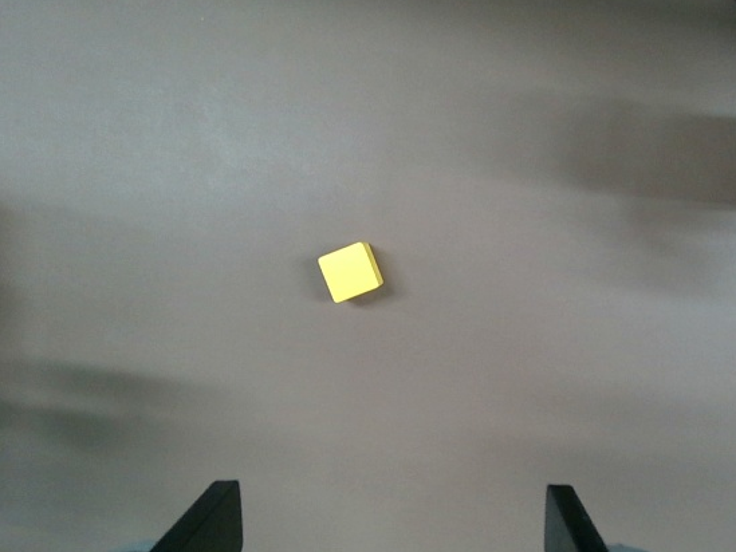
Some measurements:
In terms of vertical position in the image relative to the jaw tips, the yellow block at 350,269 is further up.
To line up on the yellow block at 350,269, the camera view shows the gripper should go up.
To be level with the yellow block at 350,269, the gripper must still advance 37.1 cm.
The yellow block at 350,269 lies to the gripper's left.
